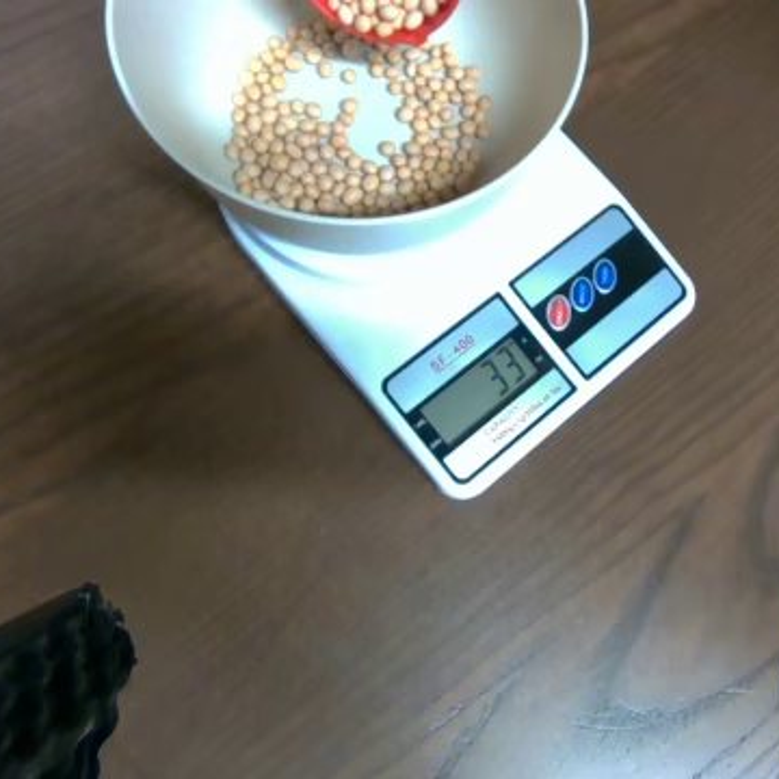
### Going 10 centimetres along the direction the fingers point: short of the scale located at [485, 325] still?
yep

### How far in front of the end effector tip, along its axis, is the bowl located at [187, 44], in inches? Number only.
9.1

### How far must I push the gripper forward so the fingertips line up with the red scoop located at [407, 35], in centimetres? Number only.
21.1

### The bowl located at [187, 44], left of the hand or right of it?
left

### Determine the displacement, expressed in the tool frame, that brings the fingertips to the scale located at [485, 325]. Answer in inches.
0.4 to the right, 1.4 down and 8.5 forward

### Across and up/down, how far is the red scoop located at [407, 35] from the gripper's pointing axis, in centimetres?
2.0 to the left and 7.6 up

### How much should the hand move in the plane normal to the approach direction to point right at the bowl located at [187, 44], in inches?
4.2 to the left and 2.9 up

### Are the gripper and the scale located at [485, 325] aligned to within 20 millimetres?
nope

